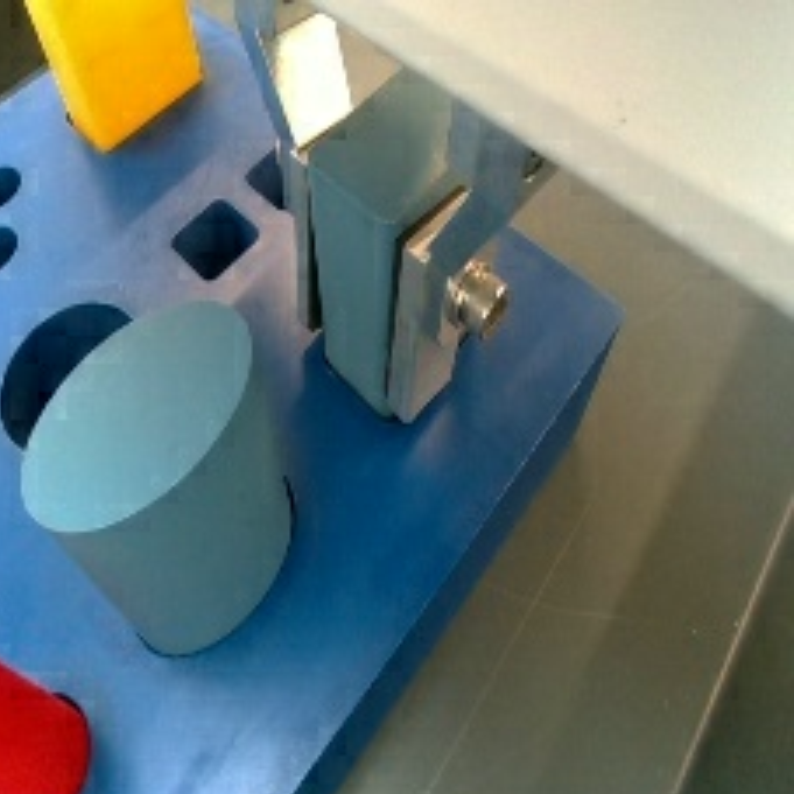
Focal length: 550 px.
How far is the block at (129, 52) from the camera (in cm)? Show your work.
Actual size ≈ 4.9 cm
Edges: (58, 79), (189, 30)
Size in pixels = √((189 − 58)² + (79 − 30)²) = 140 px
Depth = focal length × actual size ÷ size in pixels = 550 × 4.9 ÷ 140 = 19.2 cm
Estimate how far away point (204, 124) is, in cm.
20.6
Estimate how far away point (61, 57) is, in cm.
18.8
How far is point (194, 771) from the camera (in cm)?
11.7
